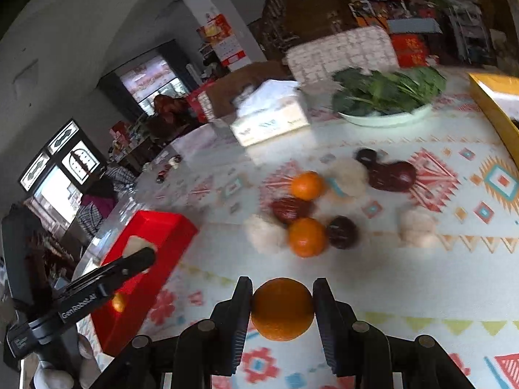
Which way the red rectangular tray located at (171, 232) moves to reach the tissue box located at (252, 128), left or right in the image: right.
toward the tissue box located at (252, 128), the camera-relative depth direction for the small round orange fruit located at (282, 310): farther
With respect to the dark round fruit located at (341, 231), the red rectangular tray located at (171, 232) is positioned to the left in the frame.
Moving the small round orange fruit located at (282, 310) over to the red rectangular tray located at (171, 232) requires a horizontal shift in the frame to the left.
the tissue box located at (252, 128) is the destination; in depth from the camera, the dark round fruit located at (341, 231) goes farther
